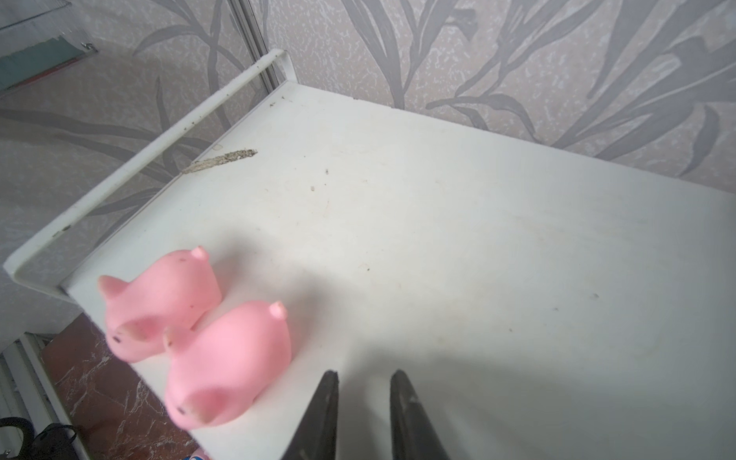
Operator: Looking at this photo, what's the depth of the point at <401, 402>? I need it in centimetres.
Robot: 7.6 cm
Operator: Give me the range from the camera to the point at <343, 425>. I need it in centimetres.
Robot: 9.5 cm
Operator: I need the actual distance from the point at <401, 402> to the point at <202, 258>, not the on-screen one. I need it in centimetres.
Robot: 9.6 cm
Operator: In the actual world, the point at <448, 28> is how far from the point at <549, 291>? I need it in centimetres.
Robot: 44.2 cm
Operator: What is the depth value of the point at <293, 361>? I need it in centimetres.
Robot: 10.8 cm
